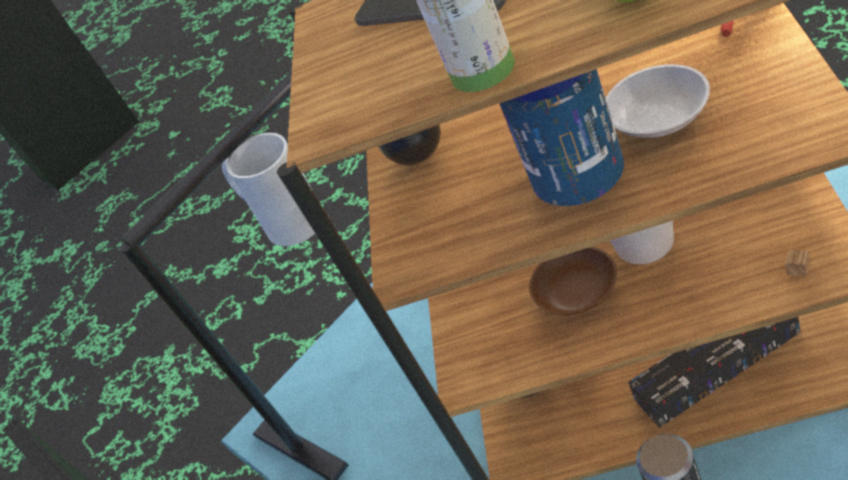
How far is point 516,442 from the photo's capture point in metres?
1.109

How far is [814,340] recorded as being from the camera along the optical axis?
105.9 centimetres

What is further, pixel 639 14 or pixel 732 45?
pixel 732 45

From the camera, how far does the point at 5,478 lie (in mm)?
2400

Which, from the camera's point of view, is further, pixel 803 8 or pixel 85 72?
pixel 85 72

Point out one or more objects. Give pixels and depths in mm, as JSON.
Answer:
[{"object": "block", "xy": [797, 262], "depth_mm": 902}, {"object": "box", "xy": [704, 369], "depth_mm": 1037}]

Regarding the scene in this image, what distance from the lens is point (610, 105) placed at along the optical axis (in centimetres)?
88.8

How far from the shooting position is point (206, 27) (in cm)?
381.8

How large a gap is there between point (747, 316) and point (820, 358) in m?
0.196

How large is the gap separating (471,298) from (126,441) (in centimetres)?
156.6

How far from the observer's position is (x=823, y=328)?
1.065 m

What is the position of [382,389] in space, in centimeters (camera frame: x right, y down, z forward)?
(-5.5, 19.9, 125.3)

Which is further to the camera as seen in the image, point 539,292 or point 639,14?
point 539,292

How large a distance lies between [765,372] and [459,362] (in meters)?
0.350

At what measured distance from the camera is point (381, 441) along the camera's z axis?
3.918 ft

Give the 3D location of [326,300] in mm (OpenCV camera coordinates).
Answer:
(-251, 156, 2422)

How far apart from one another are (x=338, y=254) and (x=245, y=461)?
58.0 centimetres

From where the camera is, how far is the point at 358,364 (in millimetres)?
1301
